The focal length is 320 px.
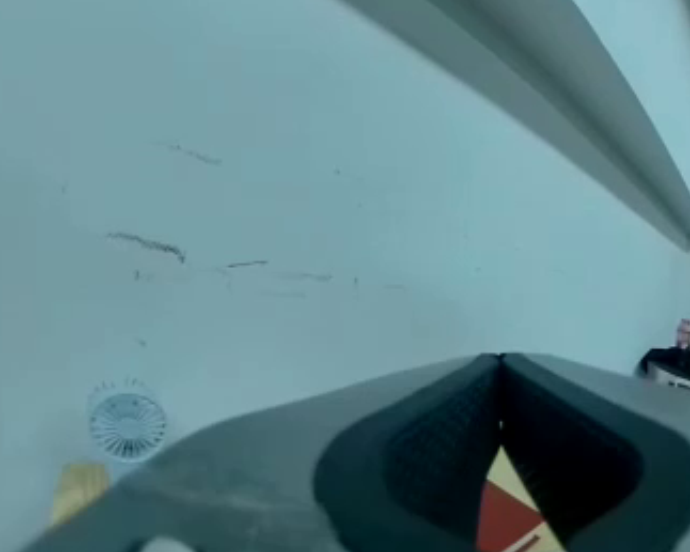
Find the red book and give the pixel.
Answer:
(507,518)

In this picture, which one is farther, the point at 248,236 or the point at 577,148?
the point at 577,148

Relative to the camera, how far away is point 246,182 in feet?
1.151

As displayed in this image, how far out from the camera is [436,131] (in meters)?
0.427

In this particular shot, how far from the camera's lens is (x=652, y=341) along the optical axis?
1095mm

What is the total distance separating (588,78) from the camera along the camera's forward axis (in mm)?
444

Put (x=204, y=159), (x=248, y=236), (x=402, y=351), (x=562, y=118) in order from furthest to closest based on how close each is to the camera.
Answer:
(x=562, y=118)
(x=402, y=351)
(x=248, y=236)
(x=204, y=159)

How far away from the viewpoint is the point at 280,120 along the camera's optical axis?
348mm

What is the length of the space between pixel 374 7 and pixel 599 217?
0.782 metres

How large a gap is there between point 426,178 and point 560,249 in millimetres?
412

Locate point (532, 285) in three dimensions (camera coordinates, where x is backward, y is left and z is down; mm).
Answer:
(-582, -367, 36)

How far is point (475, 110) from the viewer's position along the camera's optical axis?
448 mm

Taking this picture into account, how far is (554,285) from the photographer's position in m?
0.618

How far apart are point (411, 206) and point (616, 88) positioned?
542 mm

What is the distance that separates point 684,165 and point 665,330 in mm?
1044

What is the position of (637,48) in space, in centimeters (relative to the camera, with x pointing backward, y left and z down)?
(-39.6, -63.2, -51.0)

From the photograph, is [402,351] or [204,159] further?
[402,351]

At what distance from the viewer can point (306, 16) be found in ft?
1.066
